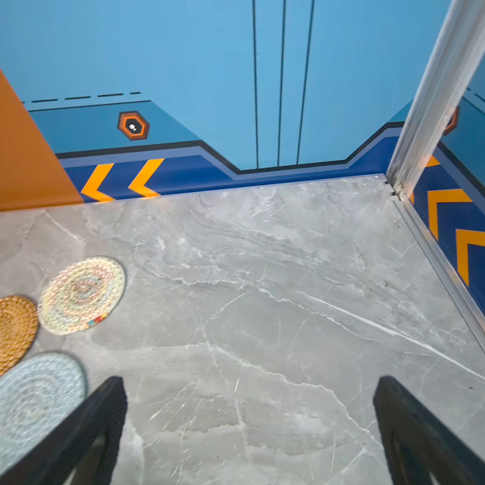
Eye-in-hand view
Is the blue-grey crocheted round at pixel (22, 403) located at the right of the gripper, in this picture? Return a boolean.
false
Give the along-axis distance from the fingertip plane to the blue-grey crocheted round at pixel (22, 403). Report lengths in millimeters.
119 mm
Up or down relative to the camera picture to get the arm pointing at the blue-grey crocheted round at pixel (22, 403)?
down
